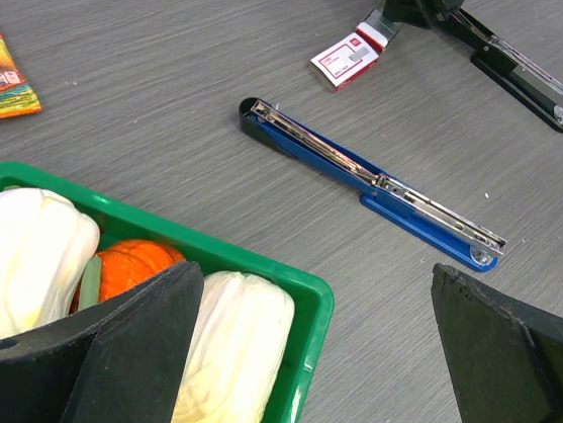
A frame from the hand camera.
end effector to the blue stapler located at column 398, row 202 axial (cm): 17
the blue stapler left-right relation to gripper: right
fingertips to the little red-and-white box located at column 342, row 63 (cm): 32
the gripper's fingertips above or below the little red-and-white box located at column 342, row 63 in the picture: below
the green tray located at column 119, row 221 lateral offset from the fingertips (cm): left by 13
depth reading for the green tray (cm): 27
